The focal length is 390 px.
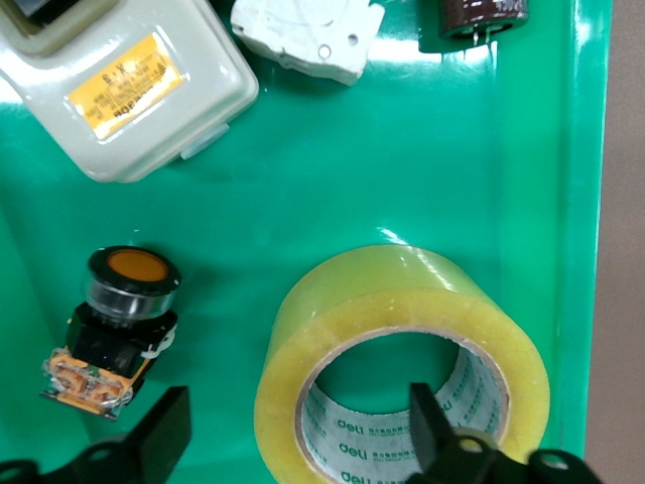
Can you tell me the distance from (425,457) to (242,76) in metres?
0.129

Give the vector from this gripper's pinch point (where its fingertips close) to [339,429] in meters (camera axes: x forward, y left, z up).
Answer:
(0.019, -0.017, -0.024)

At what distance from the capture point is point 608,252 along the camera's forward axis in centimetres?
17.9

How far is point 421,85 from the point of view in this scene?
0.153m

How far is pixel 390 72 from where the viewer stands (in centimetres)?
15.1

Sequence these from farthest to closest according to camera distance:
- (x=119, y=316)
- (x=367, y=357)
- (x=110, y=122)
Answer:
1. (x=367, y=357)
2. (x=119, y=316)
3. (x=110, y=122)

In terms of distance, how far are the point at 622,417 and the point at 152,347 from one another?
23.8 centimetres

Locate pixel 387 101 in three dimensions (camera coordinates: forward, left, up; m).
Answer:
(0.155, -0.024, 0.057)

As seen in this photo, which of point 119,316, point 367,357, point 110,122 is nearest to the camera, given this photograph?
point 110,122

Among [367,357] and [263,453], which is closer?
[263,453]

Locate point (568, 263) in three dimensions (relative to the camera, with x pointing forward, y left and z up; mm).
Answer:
(163, -103, -7)

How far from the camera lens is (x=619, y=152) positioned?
16.5cm

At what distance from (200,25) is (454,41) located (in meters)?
0.096

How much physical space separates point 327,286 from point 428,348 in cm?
7.3

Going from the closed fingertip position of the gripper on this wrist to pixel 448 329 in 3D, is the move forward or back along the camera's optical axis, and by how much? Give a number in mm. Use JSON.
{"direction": "back", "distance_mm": 32}

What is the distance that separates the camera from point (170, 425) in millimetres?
133

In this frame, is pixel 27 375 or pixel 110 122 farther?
pixel 27 375

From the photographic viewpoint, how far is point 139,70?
10.5 cm

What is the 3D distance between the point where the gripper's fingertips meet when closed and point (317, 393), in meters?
0.027

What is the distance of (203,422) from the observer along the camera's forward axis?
197 mm

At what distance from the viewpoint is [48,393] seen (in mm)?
156

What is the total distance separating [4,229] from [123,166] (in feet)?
0.296

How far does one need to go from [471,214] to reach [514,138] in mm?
35

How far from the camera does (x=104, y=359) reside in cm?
15.2

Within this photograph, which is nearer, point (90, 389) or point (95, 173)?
point (95, 173)

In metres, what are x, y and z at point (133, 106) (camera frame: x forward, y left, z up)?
(0.108, 0.053, 0.039)

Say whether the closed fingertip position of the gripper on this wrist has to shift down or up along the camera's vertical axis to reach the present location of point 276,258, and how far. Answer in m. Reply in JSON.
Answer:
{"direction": "up", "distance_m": 0.057}
